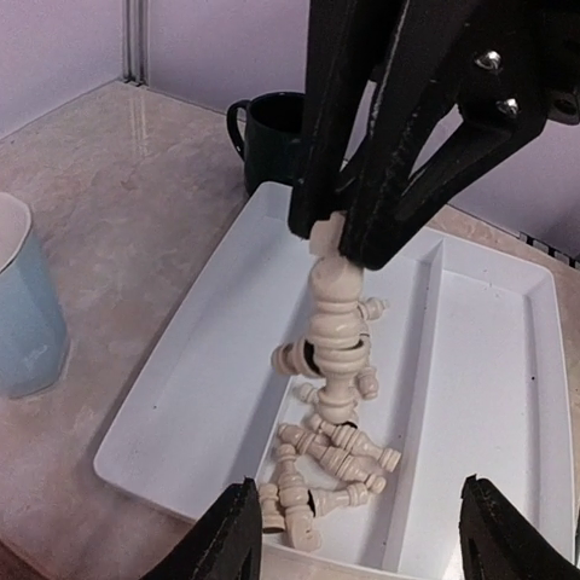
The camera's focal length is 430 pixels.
Relative to the fingertips, the closer of the black mug and the white tray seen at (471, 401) is the white tray.
